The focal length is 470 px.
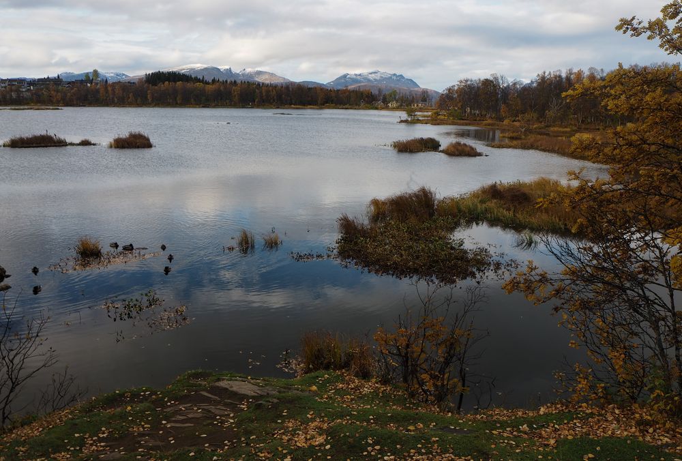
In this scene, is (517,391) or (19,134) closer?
(517,391)

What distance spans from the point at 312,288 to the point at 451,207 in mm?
13982

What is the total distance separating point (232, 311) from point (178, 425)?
7831 millimetres

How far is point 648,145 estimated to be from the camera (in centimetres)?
940

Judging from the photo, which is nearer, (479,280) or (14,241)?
(479,280)

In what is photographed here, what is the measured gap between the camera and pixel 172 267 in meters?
20.9

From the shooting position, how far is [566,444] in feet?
25.8

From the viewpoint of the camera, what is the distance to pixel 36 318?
52.6ft

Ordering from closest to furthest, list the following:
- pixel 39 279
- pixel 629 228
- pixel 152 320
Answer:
pixel 629 228 < pixel 152 320 < pixel 39 279

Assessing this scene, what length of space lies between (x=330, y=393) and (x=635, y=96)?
906 cm

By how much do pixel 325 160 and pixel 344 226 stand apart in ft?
98.9

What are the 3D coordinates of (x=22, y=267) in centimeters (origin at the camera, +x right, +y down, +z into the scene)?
(-1389, 162, 2044)

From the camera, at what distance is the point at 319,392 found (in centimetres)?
1105

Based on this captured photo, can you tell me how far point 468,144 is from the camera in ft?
227

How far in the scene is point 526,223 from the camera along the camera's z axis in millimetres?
28344

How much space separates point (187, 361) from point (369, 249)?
11323mm

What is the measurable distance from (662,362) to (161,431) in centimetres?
1035

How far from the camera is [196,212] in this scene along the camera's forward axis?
3028cm

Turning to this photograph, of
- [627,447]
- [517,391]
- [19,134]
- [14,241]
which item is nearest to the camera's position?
[627,447]

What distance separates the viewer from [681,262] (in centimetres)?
738

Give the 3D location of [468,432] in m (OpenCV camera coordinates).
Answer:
(2.37, 3.76, 8.71)

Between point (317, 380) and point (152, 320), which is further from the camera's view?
point (152, 320)

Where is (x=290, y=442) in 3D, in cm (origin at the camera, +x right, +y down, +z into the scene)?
(-89, 374, 827)
